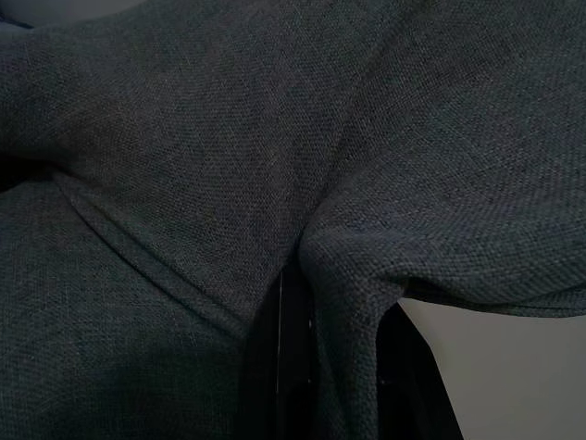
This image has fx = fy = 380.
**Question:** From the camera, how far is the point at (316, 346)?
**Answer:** 7.2 cm.

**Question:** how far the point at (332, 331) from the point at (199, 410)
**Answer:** 4.1 cm.

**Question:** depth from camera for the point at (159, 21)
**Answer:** 10.8 cm.

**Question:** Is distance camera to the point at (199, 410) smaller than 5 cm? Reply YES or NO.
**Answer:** NO.

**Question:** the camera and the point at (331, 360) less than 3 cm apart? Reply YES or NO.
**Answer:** NO.

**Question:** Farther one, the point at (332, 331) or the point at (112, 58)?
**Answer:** The point at (112, 58).

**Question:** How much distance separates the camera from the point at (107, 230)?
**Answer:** 10.2 cm.

